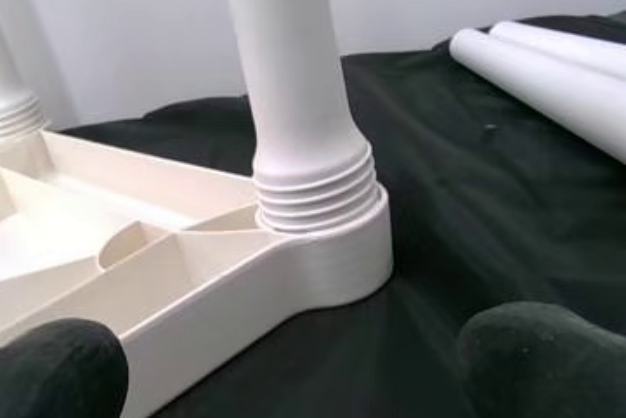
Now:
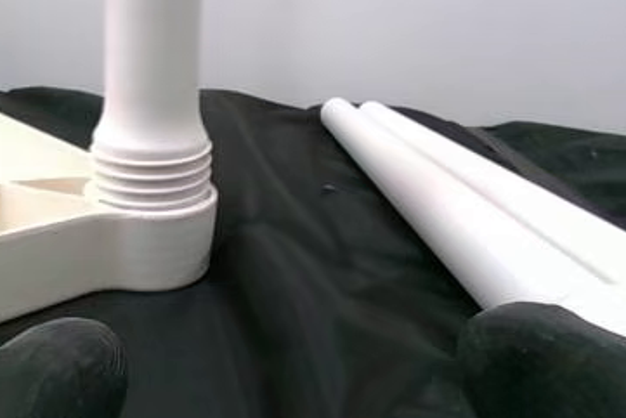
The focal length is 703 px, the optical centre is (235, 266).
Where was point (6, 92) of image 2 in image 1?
[142, 118]
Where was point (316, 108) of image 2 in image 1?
[442, 45]
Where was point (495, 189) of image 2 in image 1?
out of view
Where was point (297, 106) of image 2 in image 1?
[421, 49]
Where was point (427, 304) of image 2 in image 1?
out of view
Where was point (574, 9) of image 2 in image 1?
out of view
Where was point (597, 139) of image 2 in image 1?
out of view
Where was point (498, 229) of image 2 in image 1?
out of view
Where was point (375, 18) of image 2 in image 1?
out of view
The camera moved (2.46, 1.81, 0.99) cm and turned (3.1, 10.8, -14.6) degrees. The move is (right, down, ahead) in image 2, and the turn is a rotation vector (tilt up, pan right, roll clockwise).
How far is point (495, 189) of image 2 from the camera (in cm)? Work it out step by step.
In image 1: out of view, so can't triangulate
Estimated depth ≈ 32.2 cm
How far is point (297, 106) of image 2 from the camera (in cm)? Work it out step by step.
In image 1: (421, 49)
Lens distortion: small
Without the rotation = (421, 49) rotated by (-3.1, -10.8, 14.6) degrees = (325, 131)
Shift in x = 325 - 297 = 28 px
Pixels from centre = 325 - 235 = 90 px
Depth = (focal length * move right - pixels from centre * move ahead) / shift = (703 * 2.46 - 90 * 0.99) / 28 = (1729.38 - 89.1) / 28 = 1640.28 / 28 = 58.6 cm
